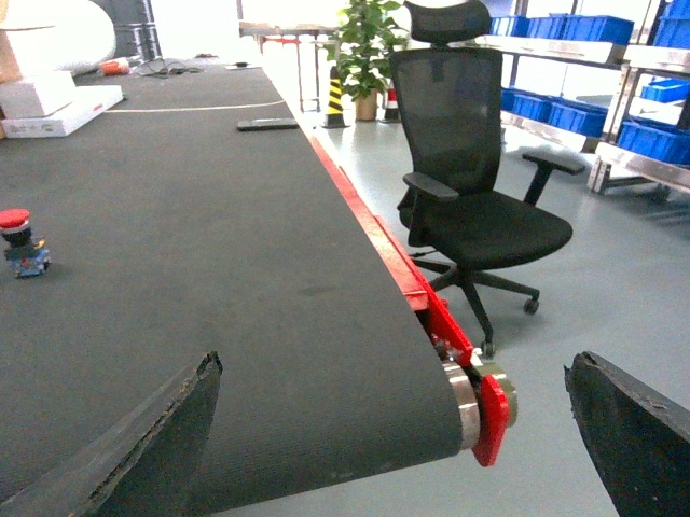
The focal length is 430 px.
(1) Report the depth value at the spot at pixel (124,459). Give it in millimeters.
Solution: 67 mm.
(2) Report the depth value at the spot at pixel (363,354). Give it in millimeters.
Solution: 428 mm.
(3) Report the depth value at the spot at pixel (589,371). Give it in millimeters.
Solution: 91 mm.
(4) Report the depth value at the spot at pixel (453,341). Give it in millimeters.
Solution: 470 mm.
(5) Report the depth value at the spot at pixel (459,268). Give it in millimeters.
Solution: 1739 mm.
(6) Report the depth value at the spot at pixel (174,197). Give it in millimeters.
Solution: 786 mm.
